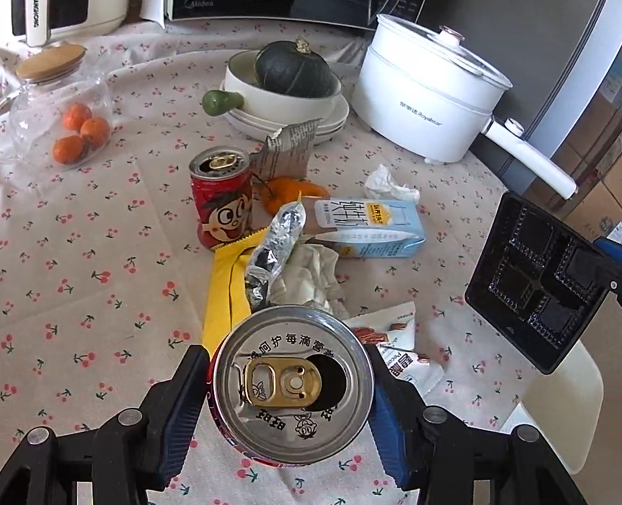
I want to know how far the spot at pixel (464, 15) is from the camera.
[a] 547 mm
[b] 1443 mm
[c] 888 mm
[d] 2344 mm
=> [a]
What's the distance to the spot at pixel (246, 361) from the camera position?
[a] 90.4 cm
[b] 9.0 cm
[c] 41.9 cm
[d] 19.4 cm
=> [b]
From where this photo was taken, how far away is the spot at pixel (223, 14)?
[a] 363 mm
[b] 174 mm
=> [a]
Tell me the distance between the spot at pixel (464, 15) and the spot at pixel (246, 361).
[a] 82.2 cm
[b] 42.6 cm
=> [a]
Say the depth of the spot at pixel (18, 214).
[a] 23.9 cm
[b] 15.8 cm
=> [a]
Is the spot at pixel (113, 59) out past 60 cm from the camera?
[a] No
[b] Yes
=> [a]
